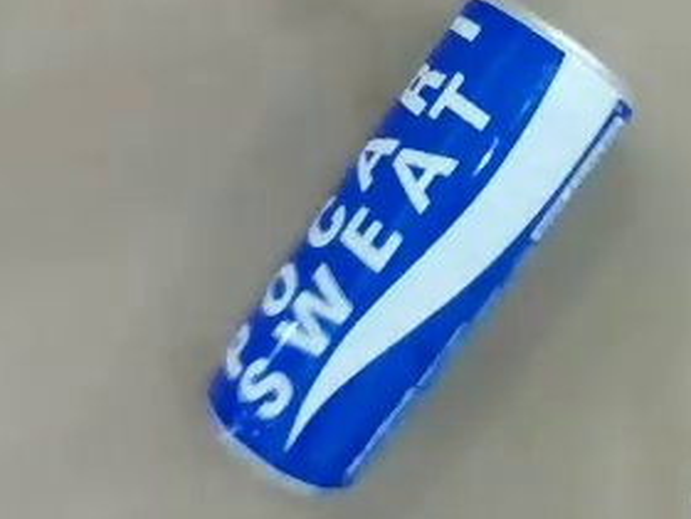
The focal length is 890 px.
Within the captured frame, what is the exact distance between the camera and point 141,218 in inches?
8.95

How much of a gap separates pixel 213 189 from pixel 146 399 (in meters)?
0.060

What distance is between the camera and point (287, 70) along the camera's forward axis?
22.4 cm

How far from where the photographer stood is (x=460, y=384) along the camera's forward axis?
0.795 ft

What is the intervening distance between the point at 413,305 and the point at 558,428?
0.259 feet

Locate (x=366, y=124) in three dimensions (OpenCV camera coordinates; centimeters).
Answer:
(0.5, -3.4, 22.7)

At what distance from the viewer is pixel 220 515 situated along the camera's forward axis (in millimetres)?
246

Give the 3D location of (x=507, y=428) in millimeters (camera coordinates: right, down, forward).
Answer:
(46, 48, 248)

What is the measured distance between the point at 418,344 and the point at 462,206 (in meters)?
0.033

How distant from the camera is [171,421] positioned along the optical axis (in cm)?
23.8

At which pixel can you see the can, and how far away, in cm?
[423,245], 19.6 cm

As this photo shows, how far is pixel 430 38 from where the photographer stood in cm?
22.4

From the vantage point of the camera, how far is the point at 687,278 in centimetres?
24.2

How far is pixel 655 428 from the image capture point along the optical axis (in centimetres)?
25.2

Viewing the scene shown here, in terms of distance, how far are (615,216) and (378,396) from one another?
0.086 m
